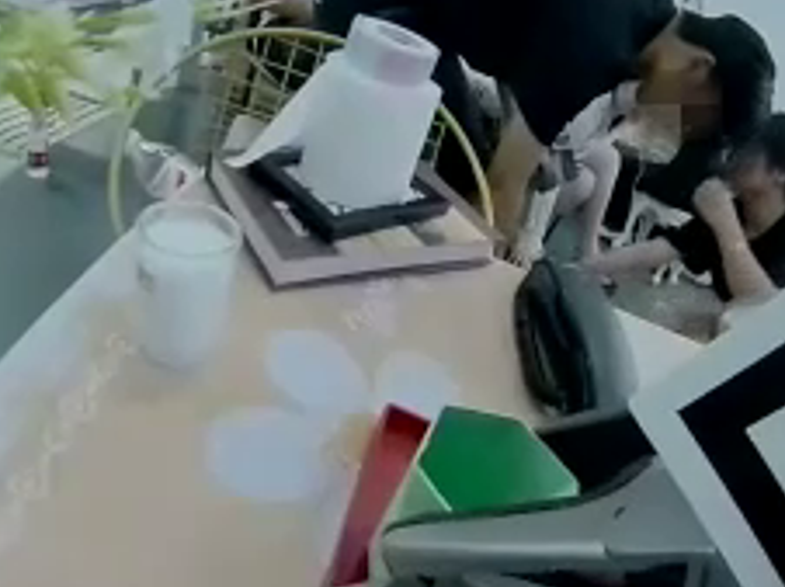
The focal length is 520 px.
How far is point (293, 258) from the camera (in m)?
0.357
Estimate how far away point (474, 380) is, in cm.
37.2
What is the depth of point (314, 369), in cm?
32.1
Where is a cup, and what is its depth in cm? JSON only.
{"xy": [189, 248], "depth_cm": 25.0}
